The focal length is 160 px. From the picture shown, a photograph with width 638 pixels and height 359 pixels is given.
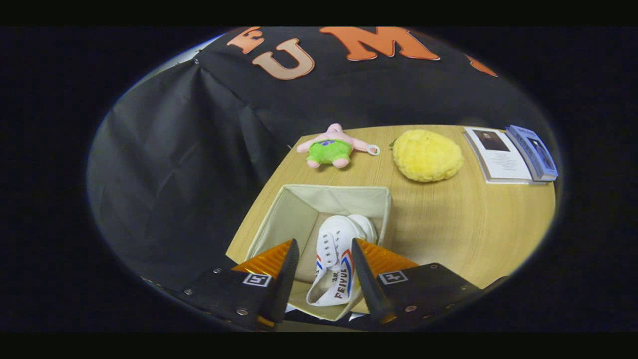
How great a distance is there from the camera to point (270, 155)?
1133 millimetres

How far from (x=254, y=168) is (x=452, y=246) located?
1.22 meters

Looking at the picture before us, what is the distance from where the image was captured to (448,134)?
39.6 cm

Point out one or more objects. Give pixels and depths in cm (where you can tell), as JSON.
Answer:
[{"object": "white canvas shoe", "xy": [335, 259]}, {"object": "yellow fluffy cushion", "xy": [426, 155], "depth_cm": 28.4}, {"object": "beige fabric storage box", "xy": [299, 209], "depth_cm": 34.4}]

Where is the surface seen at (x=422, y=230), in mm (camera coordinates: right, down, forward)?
(207, 107, 286)

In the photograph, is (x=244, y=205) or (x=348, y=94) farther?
(x=244, y=205)

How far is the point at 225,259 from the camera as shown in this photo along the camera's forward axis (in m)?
0.90

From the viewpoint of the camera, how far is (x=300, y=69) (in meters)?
0.52

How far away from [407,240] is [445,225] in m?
0.09

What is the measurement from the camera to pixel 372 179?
1.411 feet

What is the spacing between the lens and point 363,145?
0.50 m

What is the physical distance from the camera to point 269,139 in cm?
105.6

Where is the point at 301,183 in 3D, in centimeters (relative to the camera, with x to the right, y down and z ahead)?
(-7.7, -1.0, 57.6)

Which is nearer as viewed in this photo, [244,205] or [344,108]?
[344,108]

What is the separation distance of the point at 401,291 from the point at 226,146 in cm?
111.8

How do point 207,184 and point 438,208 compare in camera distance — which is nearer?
point 438,208

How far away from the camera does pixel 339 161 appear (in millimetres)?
446

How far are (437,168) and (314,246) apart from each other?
0.34 meters
